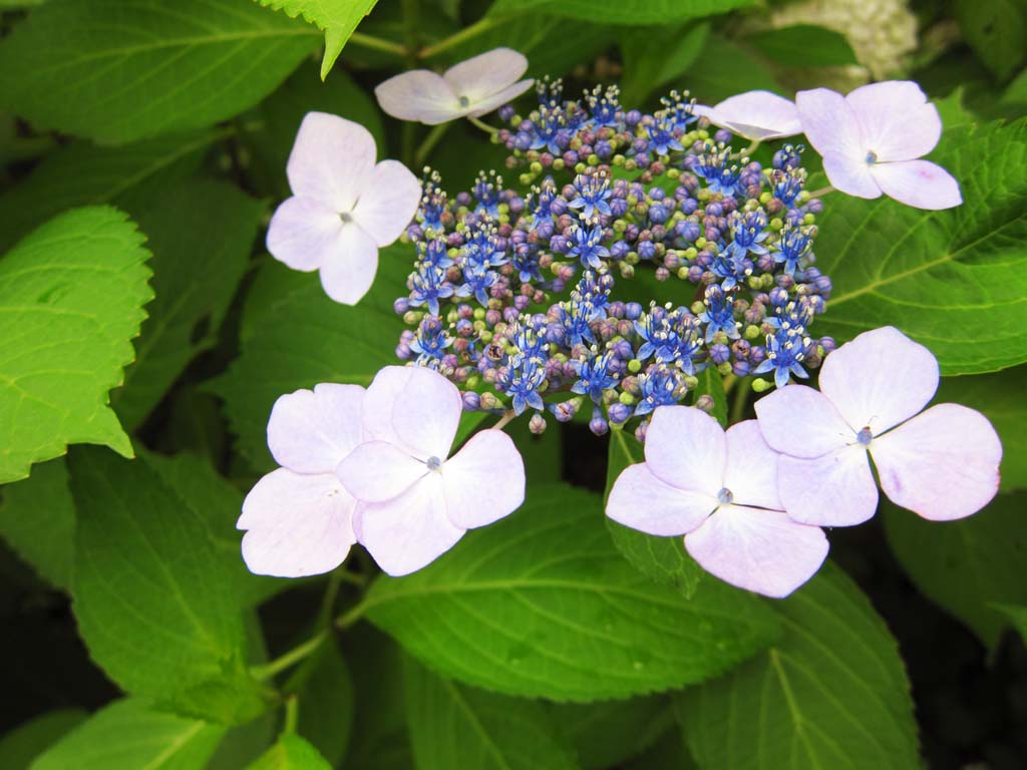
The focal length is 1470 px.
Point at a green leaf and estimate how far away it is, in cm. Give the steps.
Position in the image: (560, 612)
Edge pixels: (372, 588), (769, 637)
Size in the image = √((769 - 372)² + (637 - 588)²) = 400 px
Actual size ≈ 9.1 cm
Distance from the camera = focal length × actual size / size in the image = 1470 × 9.1 / 400 = 33.4 cm
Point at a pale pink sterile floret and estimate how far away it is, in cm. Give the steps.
Position in the image: (880, 431)
Edge pixels: (758, 417), (1000, 456)
Size in the image = √((1000 - 758)² + (456 - 417)²) = 245 px
Actual size ≈ 4.1 cm
Distance from the camera = focal length × actual size / size in the image = 1470 × 4.1 / 245 = 24.6 cm
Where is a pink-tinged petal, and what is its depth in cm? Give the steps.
Position in the image: (758, 549)
Edge pixels: (685, 538), (825, 557)
Size in the image = √((825 - 685)² + (557 - 538)²) = 141 px
Actual size ≈ 2.3 cm
Distance from the camera = focal length × actual size / size in the image = 1470 × 2.3 / 141 = 24.0 cm
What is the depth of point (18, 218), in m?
0.402
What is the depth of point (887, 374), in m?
0.251
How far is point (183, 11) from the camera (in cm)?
36.8
